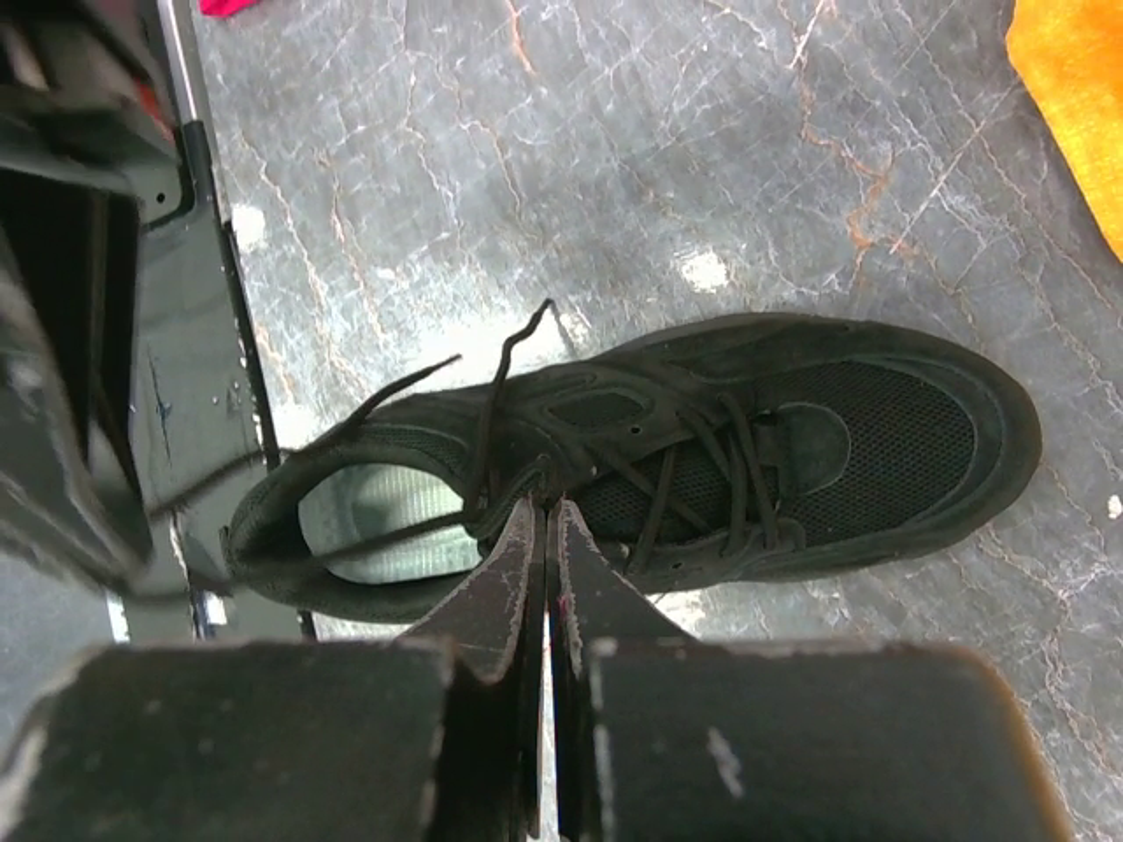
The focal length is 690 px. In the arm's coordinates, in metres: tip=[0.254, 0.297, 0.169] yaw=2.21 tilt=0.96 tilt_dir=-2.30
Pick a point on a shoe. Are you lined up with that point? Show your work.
Shoe: pixel (765, 446)
Going straight down, the gripper lands at: (607, 504)
Error right in the image ≈ 0.046 m
Error up in the image ≈ 0.017 m
Image right, in the arm's axes = (cos(yaw), sin(yaw)) = (cos(2.21), sin(2.21)) = (-0.597, 0.803)
Image up, in the arm's axes = (-sin(yaw), cos(yaw)) = (-0.803, -0.597)
Move = error right × image right + error up × image up = 0.046 × (-0.597, 0.803) + 0.017 × (-0.803, -0.597) = (-0.041, 0.027) m
Goal = tip + move = (0.254, 0.297) + (-0.041, 0.027) = (0.213, 0.324) m
Distance to move = √((-0.041)² + 0.027²) = 0.049 m
Lined up (within 0.02 m)? 0.049 ≥ 0.02, so no
